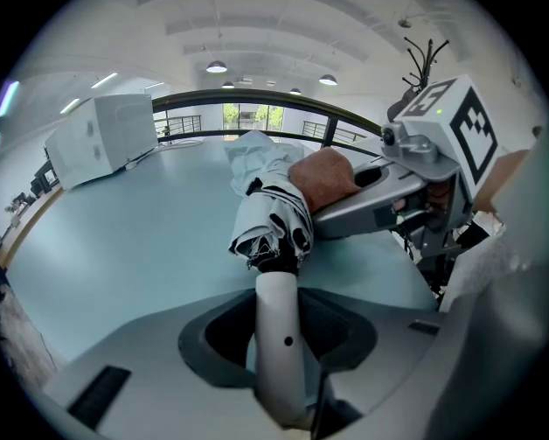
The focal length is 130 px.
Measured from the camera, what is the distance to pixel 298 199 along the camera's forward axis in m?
0.11

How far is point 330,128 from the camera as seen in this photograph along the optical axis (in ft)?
2.47

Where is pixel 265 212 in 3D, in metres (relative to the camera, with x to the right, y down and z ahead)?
(-0.007, -0.006, 0.101)

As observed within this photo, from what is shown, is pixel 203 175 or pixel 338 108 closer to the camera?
pixel 203 175

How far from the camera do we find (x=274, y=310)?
78 mm

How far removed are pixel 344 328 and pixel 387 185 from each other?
10.3 cm

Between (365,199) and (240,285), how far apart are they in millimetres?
128

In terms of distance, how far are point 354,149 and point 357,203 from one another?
3.706ft

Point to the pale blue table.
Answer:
(120, 234)

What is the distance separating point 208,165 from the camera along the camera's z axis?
0.33 metres

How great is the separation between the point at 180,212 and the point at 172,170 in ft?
0.71

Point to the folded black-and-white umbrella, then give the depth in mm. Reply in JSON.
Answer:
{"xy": [274, 217], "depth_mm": 100}

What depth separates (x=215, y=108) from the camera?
450.5 cm

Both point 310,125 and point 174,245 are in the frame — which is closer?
point 174,245

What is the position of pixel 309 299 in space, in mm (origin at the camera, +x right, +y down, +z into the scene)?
(23, 51, 75)

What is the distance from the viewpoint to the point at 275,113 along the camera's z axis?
4705 millimetres

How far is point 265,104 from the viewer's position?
1.965ft

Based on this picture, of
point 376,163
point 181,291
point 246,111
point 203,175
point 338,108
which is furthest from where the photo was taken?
point 246,111

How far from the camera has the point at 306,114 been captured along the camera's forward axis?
473.7 centimetres
